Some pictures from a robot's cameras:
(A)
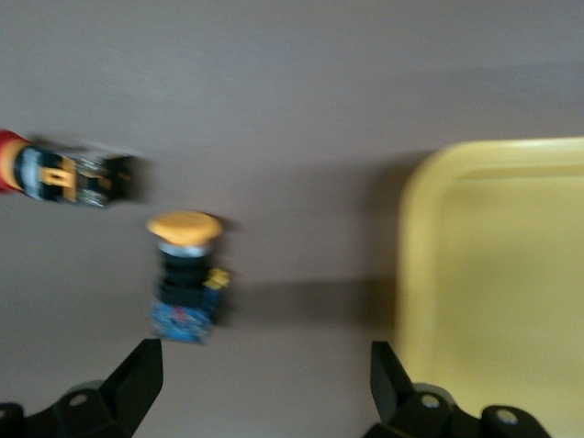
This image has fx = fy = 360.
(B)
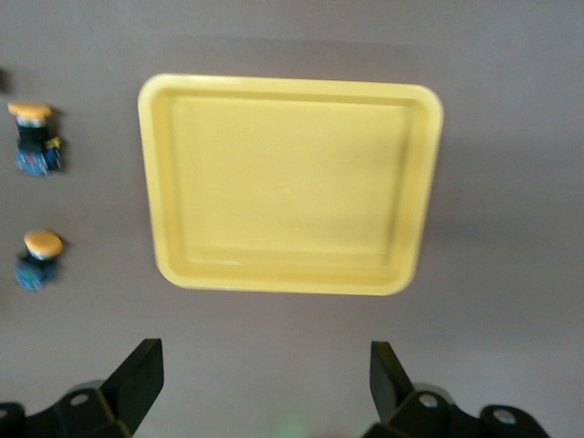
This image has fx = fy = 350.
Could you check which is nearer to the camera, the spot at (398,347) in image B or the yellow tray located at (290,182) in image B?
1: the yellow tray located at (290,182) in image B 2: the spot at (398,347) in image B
1
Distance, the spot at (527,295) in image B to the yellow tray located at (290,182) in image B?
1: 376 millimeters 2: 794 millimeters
1
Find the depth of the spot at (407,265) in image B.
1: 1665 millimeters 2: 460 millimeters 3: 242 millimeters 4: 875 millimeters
2
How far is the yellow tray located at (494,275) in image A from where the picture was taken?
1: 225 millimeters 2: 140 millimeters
1
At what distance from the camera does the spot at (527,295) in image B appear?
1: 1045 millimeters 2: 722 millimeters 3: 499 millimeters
3
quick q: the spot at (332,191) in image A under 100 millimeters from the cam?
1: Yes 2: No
2
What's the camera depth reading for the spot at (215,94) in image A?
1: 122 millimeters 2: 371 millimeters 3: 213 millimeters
3
